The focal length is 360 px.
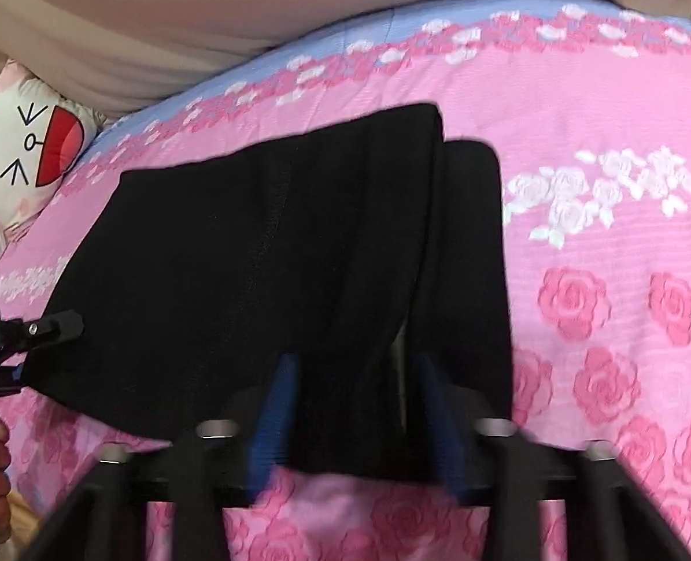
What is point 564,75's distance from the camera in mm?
233

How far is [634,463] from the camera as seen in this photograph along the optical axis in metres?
0.092

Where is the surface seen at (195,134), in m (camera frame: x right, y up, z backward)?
(-0.196, 0.187, -0.406)

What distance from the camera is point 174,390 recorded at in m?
0.153

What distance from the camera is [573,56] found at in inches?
9.69

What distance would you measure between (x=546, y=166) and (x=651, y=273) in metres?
0.094

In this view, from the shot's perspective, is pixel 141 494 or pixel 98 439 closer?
pixel 141 494

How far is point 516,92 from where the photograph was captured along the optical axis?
0.239 m

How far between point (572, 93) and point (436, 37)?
0.198 meters

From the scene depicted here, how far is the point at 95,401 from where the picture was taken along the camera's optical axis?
0.166 m

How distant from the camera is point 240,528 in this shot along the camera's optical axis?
0.429 feet

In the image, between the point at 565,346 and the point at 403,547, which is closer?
the point at 403,547

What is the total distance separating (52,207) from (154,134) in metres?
0.315

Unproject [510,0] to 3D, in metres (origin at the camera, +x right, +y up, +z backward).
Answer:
(0.223, 0.383, -0.337)

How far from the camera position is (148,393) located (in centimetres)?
15.8

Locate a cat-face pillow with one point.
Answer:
[22, 155]

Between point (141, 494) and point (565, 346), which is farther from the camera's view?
point (565, 346)

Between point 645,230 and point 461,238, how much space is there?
0.363 feet
